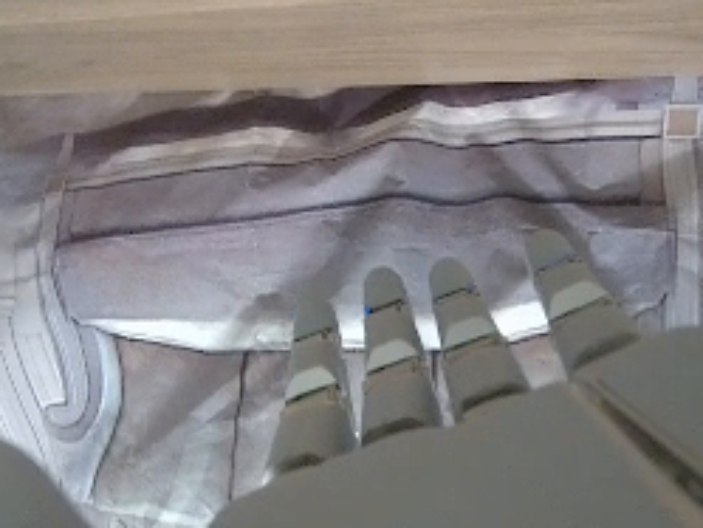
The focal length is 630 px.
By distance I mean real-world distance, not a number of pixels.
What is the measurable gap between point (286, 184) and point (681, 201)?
32.0 cm

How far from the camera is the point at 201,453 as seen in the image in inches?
22.42

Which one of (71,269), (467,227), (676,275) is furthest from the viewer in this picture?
(71,269)

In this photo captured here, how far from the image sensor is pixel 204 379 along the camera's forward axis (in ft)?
1.952

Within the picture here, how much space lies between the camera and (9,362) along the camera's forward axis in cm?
62.9

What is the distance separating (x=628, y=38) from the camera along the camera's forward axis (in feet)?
1.368

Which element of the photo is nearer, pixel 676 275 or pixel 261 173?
pixel 676 275

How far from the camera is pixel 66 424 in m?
0.658

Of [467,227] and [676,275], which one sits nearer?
[676,275]

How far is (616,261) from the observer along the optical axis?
0.486 meters

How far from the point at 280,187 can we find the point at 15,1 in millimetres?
233

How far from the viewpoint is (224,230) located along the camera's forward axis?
1.883ft

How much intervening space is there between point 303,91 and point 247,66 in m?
0.068

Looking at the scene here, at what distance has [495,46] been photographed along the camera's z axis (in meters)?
0.453

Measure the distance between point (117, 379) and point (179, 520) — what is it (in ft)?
0.510

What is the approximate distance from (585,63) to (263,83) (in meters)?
0.280

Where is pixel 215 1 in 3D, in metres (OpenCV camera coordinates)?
(-0.088, -0.155, 0.414)

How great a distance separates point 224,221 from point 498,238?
0.241 metres

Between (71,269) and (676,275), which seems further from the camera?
(71,269)

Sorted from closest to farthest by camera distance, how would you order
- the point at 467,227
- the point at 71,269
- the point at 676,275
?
the point at 676,275
the point at 467,227
the point at 71,269

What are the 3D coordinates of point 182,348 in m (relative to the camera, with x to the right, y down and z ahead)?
(-0.166, 0.077, 0.616)

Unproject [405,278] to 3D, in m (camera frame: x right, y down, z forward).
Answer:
(0.045, 0.012, 0.530)

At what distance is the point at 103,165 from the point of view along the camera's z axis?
61.9 centimetres
